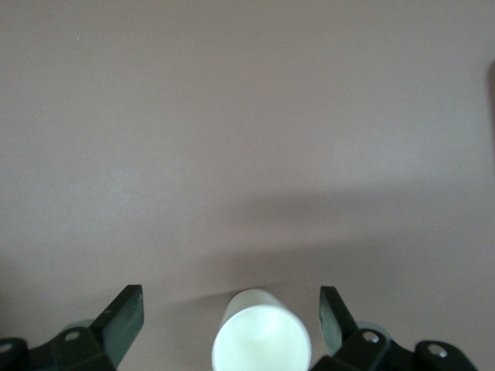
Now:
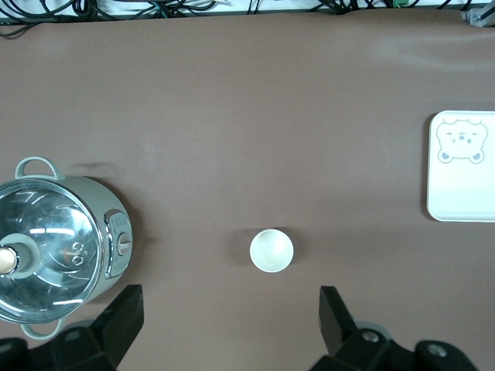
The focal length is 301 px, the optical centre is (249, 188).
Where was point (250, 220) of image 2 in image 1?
[211, 279]
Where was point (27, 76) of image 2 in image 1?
out of view
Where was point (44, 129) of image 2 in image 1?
out of view
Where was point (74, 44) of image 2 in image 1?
out of view
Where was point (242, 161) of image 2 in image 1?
[183, 166]
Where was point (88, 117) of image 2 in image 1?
out of view
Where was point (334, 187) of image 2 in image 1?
[357, 197]
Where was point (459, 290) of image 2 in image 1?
out of view
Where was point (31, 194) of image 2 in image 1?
out of view
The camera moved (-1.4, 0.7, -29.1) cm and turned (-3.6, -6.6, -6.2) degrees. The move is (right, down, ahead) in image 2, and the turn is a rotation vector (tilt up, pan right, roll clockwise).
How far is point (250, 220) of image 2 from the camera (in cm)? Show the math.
Match in image 1: (211, 279)
Lens distortion: small
With the camera's turn undone = (211, 279) rotated by (3.6, 6.6, 6.2) degrees = (238, 255)
Shift in y = 255 - 220 = 35 px
Pixels from centre = 255 - 188 = 67 px
Depth = (focal length * move down - pixels from centre * move ahead) / shift = (301 * 0.7 - 67 * (-29.1)) / 35 = (210.7 - (-1949.7)) / 35 = 2160.4 / 35 = 61.7 cm
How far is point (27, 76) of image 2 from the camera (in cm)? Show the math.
Match in image 1: out of view, so can't triangulate
Depth ~ 61.6 cm
